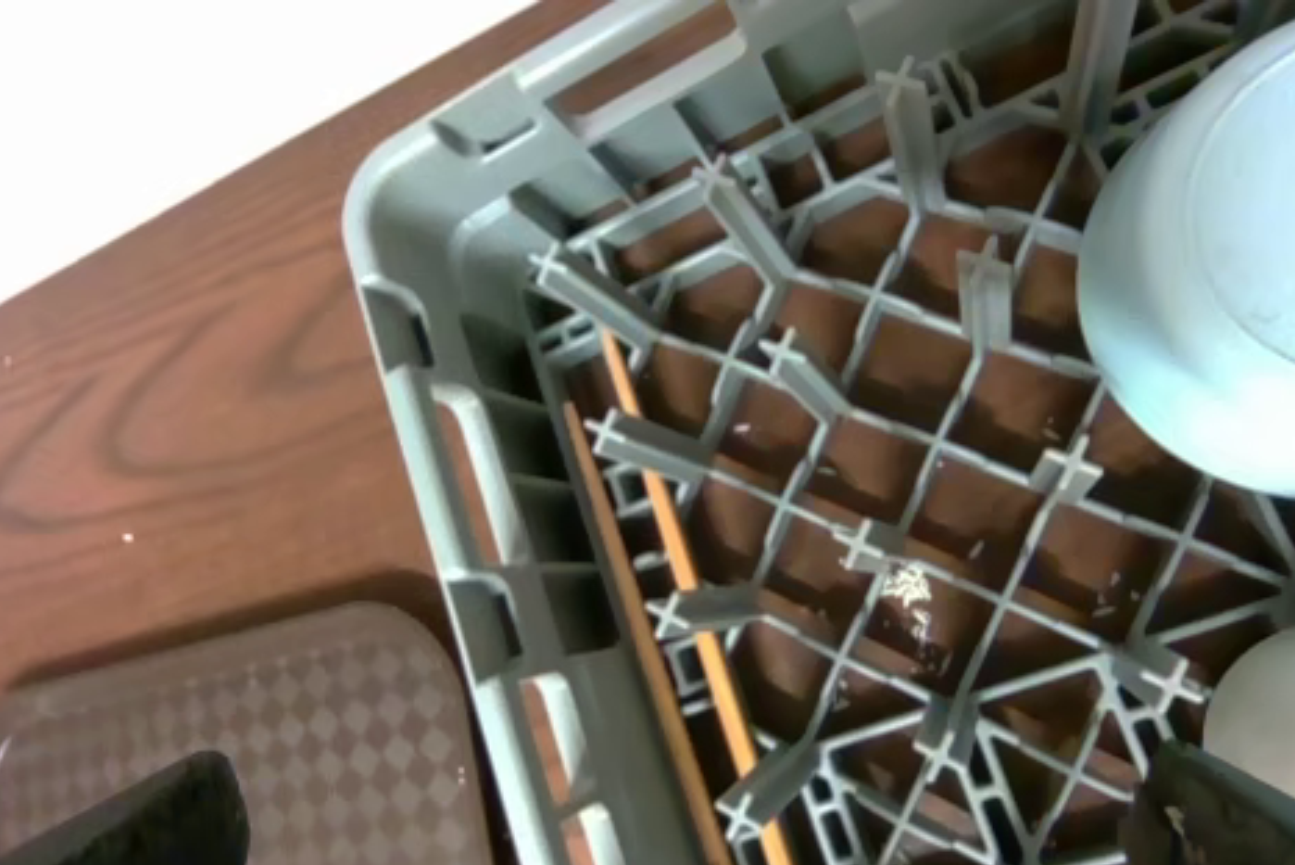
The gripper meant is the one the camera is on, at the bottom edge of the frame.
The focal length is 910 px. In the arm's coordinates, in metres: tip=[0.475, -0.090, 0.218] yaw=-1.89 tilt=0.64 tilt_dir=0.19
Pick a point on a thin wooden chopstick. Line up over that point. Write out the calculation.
Thin wooden chopstick: at (726, 699)
Where the gripper would land: (894, 683)
Offset right in the image ≈ -0.055 m
Offset up in the image ≈ -0.007 m
Image right, in the arm's axes = (cos(yaw), sin(yaw)) = (cos(-1.89), sin(-1.89)) = (-0.314, -0.949)
Image up, in the arm's axes = (-sin(yaw), cos(yaw)) = (0.949, -0.314)
Move = offset right × image right + offset up × image up = -0.055 × (-0.314, -0.949) + (-0.007) × (0.949, -0.314) = (0.011, 0.054) m
Target = tip + move = (0.475, -0.090) + (0.011, 0.054) = (0.486, -0.036) m
Distance to move = √(0.011² + 0.054²) = 0.055 m
Lined up before moving (within 0.02 m)? 0.055 ≥ 0.02, so no
